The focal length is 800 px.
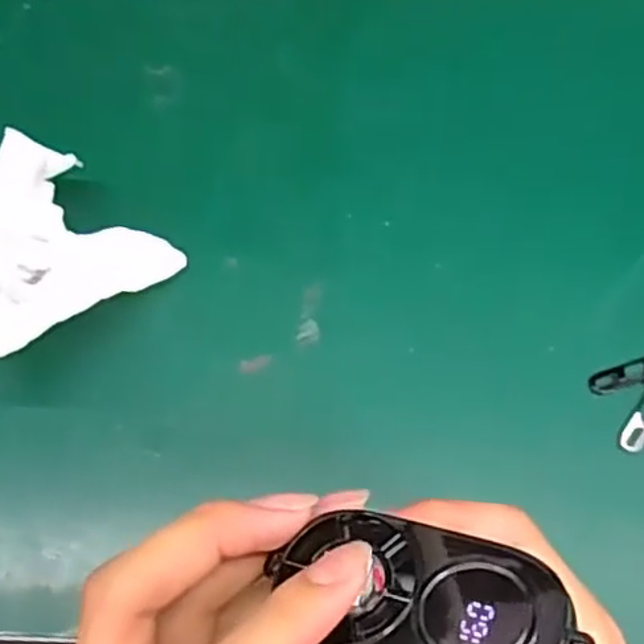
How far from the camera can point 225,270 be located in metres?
0.34

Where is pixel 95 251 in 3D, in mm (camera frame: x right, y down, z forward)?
(-90, -26, 319)

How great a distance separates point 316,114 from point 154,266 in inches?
4.04

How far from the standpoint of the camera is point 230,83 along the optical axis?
37.7cm

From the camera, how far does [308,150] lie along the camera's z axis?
36.6 centimetres

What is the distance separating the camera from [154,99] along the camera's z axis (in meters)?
0.37

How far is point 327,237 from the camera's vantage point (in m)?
0.35

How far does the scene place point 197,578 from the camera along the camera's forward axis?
17.7cm

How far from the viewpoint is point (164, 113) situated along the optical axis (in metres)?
0.37

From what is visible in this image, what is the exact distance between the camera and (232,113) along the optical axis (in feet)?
1.21

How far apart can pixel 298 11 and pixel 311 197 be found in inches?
3.62

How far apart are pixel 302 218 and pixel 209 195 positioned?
41 mm

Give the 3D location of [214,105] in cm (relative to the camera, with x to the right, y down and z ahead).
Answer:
(-4.9, -9.1, 37.1)

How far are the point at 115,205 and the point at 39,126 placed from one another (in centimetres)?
5.2

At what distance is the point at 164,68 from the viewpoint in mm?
379

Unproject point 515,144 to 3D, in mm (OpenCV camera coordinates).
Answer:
(82, -73, 377)
